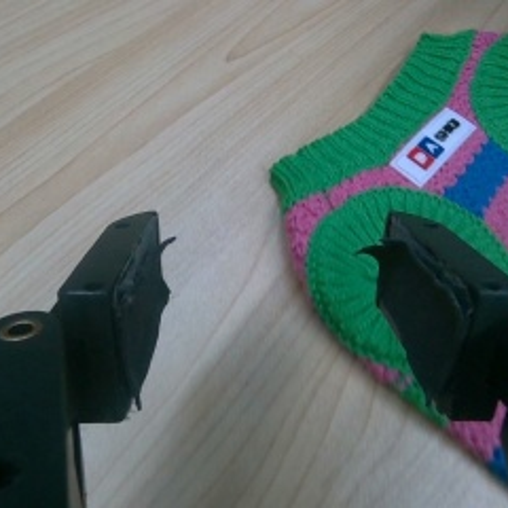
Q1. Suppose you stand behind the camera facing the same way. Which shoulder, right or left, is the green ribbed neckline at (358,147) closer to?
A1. right

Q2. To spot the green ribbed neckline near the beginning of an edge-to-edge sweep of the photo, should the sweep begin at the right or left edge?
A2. right

